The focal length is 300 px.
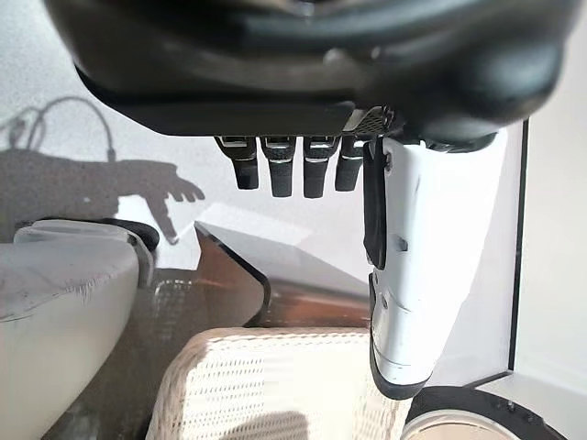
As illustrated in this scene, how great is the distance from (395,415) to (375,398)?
30 millimetres

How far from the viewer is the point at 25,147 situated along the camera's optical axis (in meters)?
0.454

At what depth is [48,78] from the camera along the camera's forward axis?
468 mm

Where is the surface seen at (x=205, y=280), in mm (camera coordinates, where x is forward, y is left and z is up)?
(607, 197, -131)

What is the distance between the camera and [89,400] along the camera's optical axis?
47.6cm

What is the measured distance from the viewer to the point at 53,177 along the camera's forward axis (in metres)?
0.475

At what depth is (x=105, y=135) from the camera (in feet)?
1.689

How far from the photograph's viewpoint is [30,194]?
0.459 m

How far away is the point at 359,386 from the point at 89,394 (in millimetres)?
431

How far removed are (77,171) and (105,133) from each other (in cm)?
8.0

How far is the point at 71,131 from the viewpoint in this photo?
0.487 m

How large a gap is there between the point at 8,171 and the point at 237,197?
0.369 m

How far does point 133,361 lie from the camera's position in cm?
51.6

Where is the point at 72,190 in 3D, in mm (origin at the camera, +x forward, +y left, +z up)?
(490, 379, 43)

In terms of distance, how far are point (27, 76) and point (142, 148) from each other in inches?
7.26

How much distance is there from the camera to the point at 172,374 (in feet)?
0.730

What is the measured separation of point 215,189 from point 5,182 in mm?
323

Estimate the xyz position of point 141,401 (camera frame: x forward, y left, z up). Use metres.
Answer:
(0.519, 0.282, -0.325)
